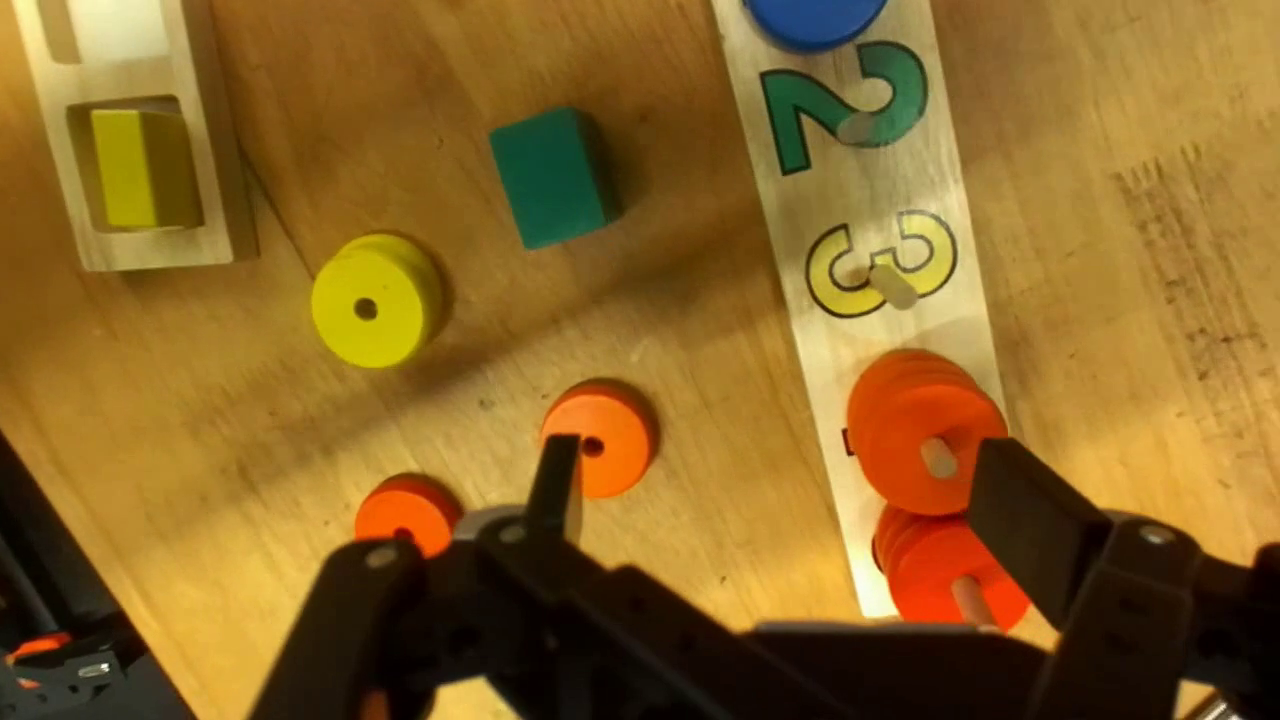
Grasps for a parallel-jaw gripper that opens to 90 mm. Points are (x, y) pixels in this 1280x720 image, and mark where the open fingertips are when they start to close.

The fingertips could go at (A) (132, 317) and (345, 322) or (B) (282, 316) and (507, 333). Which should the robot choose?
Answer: B

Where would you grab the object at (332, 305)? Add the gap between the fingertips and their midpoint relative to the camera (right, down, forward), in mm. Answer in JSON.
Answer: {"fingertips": [[351, 203], [430, 383]], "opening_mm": 61, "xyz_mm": [-80, -22, 232]}

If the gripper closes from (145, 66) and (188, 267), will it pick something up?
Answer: Yes

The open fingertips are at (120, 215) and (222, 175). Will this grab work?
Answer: Yes

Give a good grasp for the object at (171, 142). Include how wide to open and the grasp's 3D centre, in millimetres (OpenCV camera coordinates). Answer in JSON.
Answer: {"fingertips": [[88, 230], [251, 121]], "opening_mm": 67, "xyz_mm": [-142, -56, 219]}

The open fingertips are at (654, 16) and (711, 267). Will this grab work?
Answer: No

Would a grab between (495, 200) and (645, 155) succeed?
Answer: Yes

